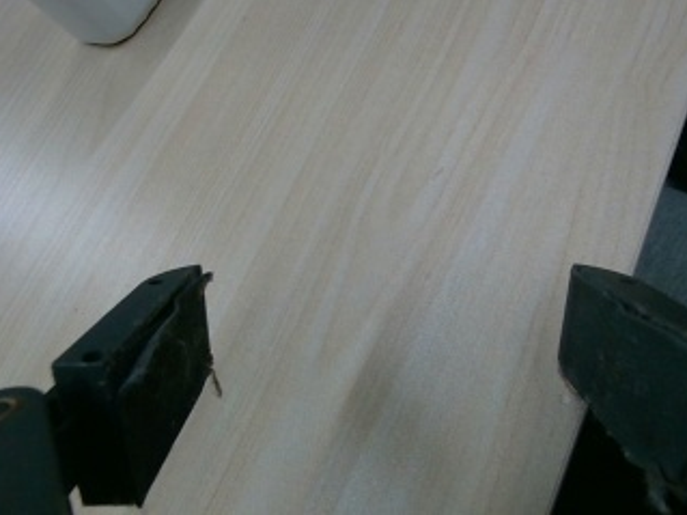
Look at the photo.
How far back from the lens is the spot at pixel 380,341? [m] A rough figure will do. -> ~0.14 m
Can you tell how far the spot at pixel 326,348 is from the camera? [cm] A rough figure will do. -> ~14 cm
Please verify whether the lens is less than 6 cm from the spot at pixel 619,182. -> No
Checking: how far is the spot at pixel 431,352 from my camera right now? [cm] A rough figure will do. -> ~13 cm
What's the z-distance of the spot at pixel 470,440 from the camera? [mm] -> ~118 mm
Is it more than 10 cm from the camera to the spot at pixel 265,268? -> Yes
